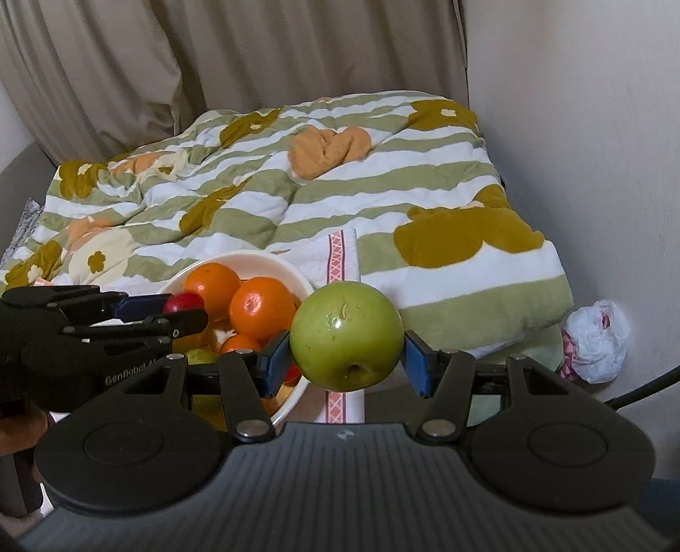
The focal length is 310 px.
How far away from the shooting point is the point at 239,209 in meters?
0.655

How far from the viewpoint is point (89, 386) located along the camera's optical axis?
0.095 m

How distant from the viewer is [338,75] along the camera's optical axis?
114.6 centimetres

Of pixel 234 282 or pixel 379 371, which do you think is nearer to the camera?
pixel 379 371

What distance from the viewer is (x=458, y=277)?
0.400 metres

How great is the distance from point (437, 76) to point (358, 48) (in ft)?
1.154

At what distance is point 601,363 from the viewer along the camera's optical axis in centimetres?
41.8

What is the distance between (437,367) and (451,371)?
0.051 feet

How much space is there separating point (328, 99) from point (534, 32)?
78.0 centimetres

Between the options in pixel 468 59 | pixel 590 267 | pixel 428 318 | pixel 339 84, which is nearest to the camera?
pixel 428 318

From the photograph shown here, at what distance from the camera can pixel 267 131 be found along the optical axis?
0.972 meters

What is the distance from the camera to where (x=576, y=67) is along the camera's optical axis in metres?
0.406

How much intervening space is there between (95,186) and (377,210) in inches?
39.91

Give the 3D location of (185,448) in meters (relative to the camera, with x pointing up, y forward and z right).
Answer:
(-0.035, 0.046, -0.030)

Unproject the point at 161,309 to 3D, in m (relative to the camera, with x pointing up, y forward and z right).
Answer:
(-0.036, 0.208, -0.137)

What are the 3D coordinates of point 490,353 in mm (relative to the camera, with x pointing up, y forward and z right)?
(-135, 416, 214)

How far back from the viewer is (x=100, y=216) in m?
0.819

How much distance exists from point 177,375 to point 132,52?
1.407m

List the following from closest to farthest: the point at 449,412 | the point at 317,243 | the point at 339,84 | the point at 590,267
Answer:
the point at 449,412
the point at 317,243
the point at 590,267
the point at 339,84

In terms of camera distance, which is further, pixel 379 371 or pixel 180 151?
pixel 180 151

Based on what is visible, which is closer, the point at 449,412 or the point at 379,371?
the point at 449,412

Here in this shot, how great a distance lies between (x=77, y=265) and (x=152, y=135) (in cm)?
76.4

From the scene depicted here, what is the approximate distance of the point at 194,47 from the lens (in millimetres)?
955
